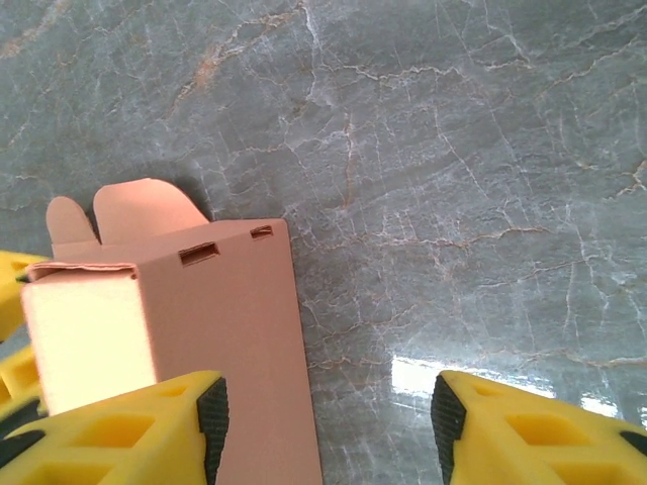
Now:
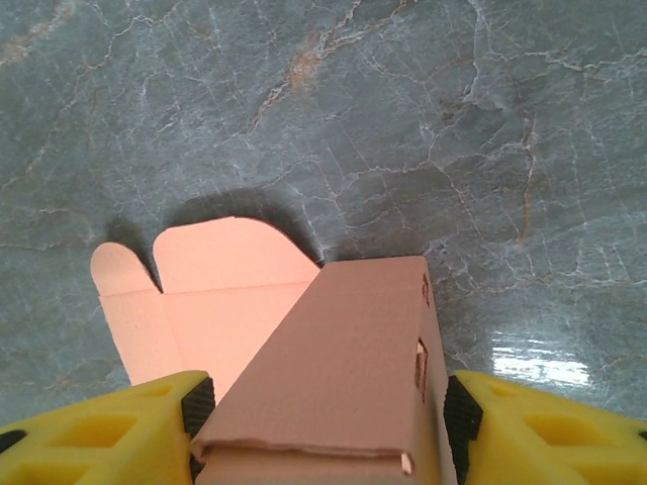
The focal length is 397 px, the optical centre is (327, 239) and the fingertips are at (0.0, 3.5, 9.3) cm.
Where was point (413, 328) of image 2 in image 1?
[214, 238]
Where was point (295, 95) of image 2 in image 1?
[199, 91]
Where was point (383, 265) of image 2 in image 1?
[247, 221]
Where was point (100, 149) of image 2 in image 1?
[64, 127]
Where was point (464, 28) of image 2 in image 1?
[306, 47]
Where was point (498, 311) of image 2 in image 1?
[333, 265]
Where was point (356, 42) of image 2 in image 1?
[239, 54]
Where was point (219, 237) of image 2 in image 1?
[139, 193]
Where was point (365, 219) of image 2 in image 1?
[243, 188]
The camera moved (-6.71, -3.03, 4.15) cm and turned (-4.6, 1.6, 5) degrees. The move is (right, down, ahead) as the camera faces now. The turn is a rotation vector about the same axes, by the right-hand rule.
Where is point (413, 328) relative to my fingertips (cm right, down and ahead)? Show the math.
Same point in image 1: (214, 238)
Lens distortion: small
With the camera's turn undone = (214, 238) rotated by (4.6, -1.6, -5) degrees = (201, 216)
Shift in x = 201 - 413 = -212 px
Pixels from centre = 201 - 327 = -126 px
Depth = (focal length * move right - pixels from centre * move ahead) / shift = (397 * (-6.71) - (-126) * 4.15) / (-212) = (-2663.87 - (-522.9)) / (-212) = -2140.97 / (-212) = 10.1 cm
Right of the camera = (x - centre x) * depth / focal length = (413 - 327) * 10.1 / 397 = 2.2 cm
Down from the camera = (y - centre y) * depth / focal length = (328 - 239) * 10.1 / 397 = 2.3 cm
Offset = (right, down, depth) - fingertips = (2.2, 2.3, 10.1) - (0.0, 3.5, 9.3) = (2.2, -1.2, 0.8) cm
Between the fingers? maybe
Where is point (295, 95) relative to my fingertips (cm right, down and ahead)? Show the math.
Same point in image 1: (199, 91)
Lens distortion: small
With the camera's turn undone = (199, 91) rotated by (4.6, -1.6, -5) degrees = (168, 65)
Shift in x = 168 - 295 = -127 px
Pixels from centre = 168 - 327 = -159 px
Depth = (focal length * move right - pixels from centre * move ahead) / shift = (397 * (-6.71) - (-159) * 4.15) / (-127) = (-2663.87 - (-659.85)) / (-127) = -2004.02 / (-127) = 15.8 cm
Right of the camera = (x - centre x) * depth / focal length = (295 - 327) * 15.8 / 397 = -1.3 cm
Down from the camera = (y - centre y) * depth / focal length = (95 - 239) * 15.8 / 397 = -5.7 cm
Offset = (right, down, depth) - fingertips = (-1.3, -5.7, 15.8) - (0.0, 3.5, 9.3) = (-1.3, -9.2, 6.5) cm
Between the fingers? no
